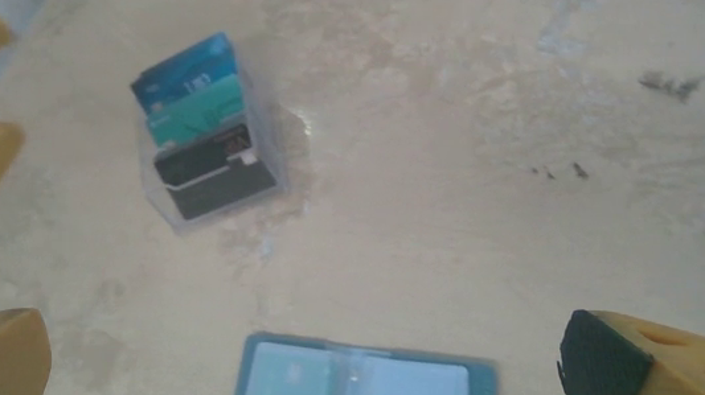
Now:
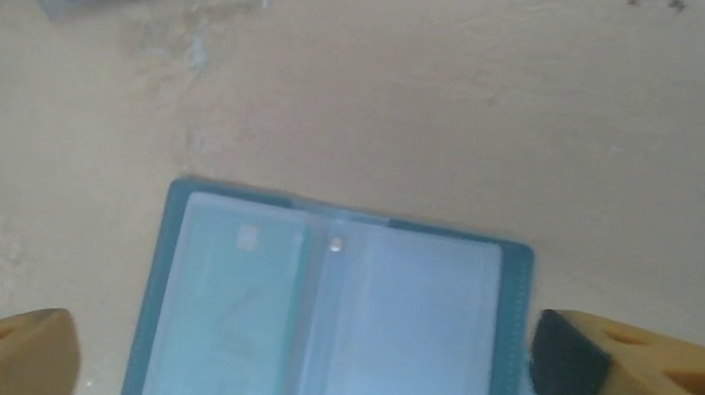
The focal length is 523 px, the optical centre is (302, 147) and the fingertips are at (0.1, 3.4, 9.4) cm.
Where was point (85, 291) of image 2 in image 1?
out of view
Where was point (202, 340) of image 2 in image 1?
out of view
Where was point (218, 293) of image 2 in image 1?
out of view
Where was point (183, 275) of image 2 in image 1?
out of view
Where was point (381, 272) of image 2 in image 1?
[385, 394]
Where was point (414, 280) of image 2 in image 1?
out of view
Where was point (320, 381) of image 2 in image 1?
out of view
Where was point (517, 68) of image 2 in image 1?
[474, 233]
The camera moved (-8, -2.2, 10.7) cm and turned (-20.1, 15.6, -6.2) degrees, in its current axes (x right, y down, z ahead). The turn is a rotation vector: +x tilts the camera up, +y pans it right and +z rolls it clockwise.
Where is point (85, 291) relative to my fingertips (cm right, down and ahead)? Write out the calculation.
Match in image 1: out of view, so can't triangulate
Depth ≈ 24.3 cm
Right of the camera ≈ -10.2 cm
Down from the camera ≈ 6.8 cm
Offset = (right, down, depth) - fingertips = (-10.2, 6.8, 24.3) - (0.1, 3.4, 9.4) = (-10.3, 3.4, 14.9) cm
Between the fingers? no
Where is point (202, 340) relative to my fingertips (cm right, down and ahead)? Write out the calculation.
Match in image 1: out of view, so can't triangulate
Depth ≈ 22.2 cm
Right of the camera = (x - centre x) · depth / focal length = (202 - 302) · 22.2 / 523 = -4.2 cm
Down from the camera = (y - centre y) · depth / focal length = (340 - 147) · 22.2 / 523 = 8.2 cm
Offset = (right, down, depth) - fingertips = (-4.2, 8.2, 22.2) - (0.1, 3.4, 9.4) = (-4.3, 4.8, 12.8) cm
Between the fingers? no
